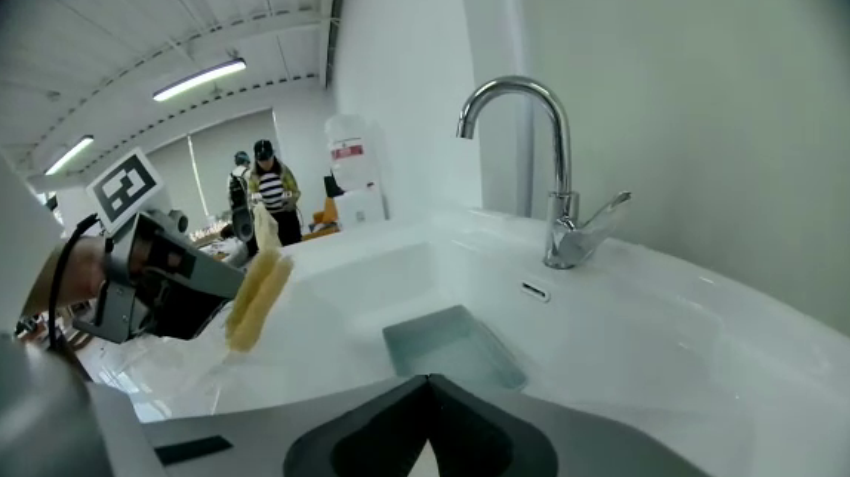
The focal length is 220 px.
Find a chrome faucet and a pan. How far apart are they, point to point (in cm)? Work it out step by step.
Chrome faucet: pixel (560, 222), depth ≈ 27.8 cm
Pan: pixel (453, 345), depth ≈ 38.1 cm
Difference in the image plane ≈ 24.1 cm
Depth difference = 38.1 − 27.8 = 10.3 cm
Straight-line distance = √(difference in the image plane² + depth difference²) = √(24.1² + 10.3²) = 26.2 cm
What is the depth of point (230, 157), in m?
2.983
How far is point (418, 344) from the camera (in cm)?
38.8
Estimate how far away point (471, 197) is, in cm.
55.9
